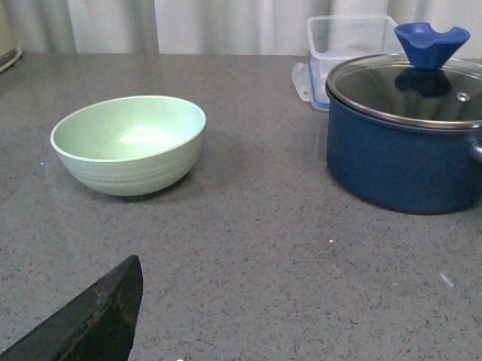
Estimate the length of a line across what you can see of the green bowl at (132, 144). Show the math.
Physical size ≈ 12.3 cm
Edge pixels: (53, 145), (201, 145)
Size in the image = 201 - 53 = 148 px
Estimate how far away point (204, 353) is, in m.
0.256
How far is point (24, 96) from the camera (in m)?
0.602
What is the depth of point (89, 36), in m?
0.763
